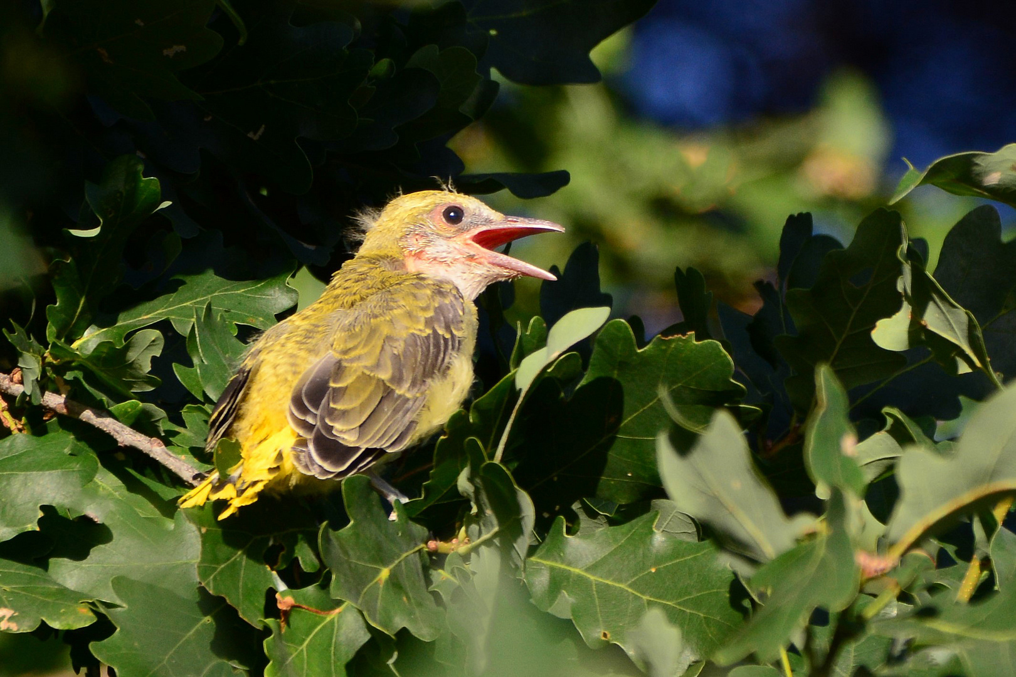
Tell me the distance from the viewpoint to the surface at column 412, row 155.
Its depth is about 63.6 cm.
I'd like to know which is nearer the camera: the surface at column 308, row 64 or the surface at column 225, row 568.
It's the surface at column 225, row 568.
Tell me the distance from the camera to the green leaf at column 617, row 417.
Depth: 50.1 cm.
Could you estimate how far the sunlit leaf at column 633, row 583 is from the camera?
Depth: 48.1 cm.
For the log: distance between the sunlit leaf at column 633, row 583 and the green leaf at column 617, row 417?
6.0 cm
What depth would a depth sensor at the camera report for the surface at column 82, row 130?
Around 57.6 cm.
How long would a straight line from the surface at column 82, row 130 to the surface at column 308, row 64 be?
My estimate is 9.8 cm.
